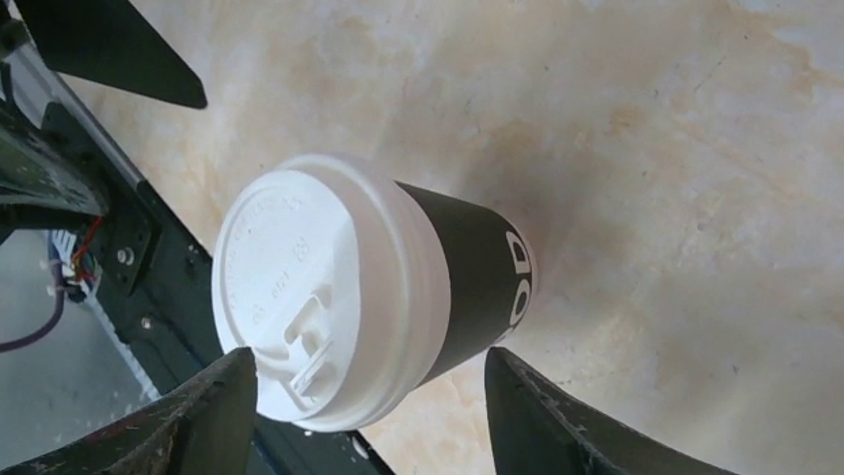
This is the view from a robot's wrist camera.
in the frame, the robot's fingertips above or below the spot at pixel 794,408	above
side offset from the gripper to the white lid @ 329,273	0.5 inches left
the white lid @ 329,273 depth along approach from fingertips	1.1 inches
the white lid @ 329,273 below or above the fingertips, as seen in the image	above
